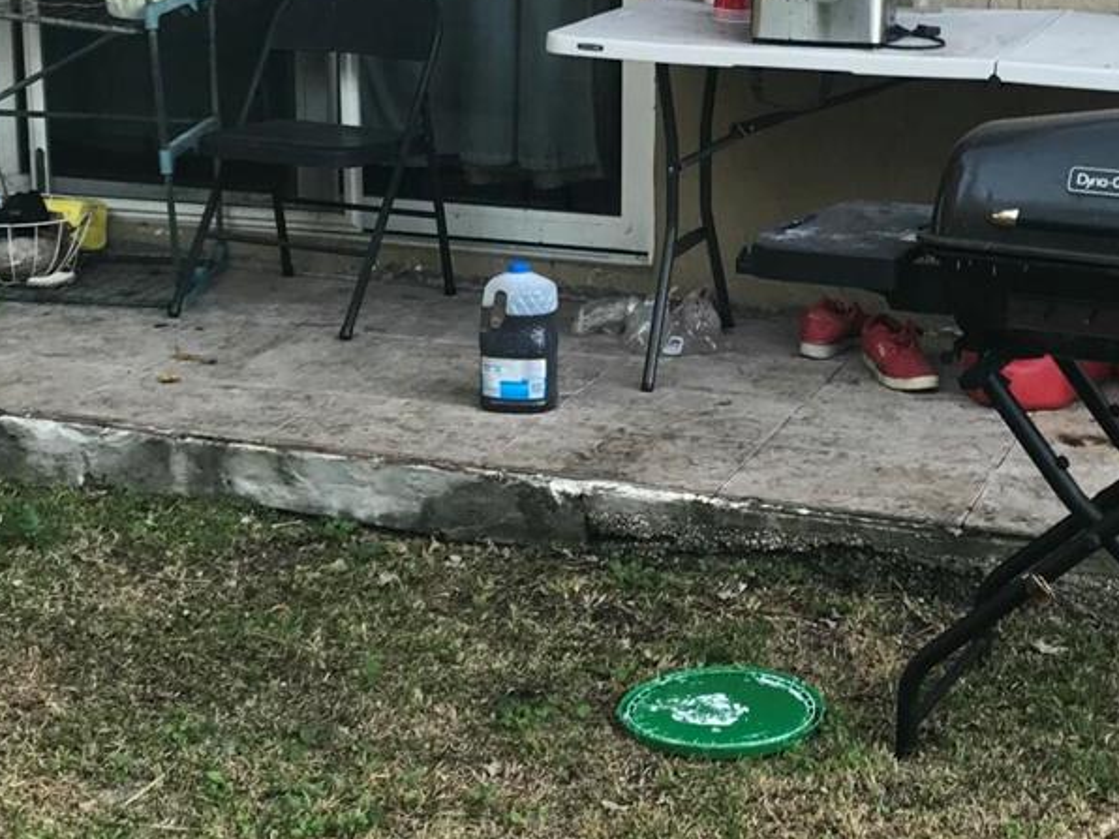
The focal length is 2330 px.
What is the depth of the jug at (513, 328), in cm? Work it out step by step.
Endpoints: (520, 261), (516, 413)
Actual size ≈ 30.3 cm
Apparent size = √((520 - 516)² + (413 - 261)²) = 152 px
Depth = focal length × actual size / apparent size = 2330 × 30.3 / 152 = 464.5 cm
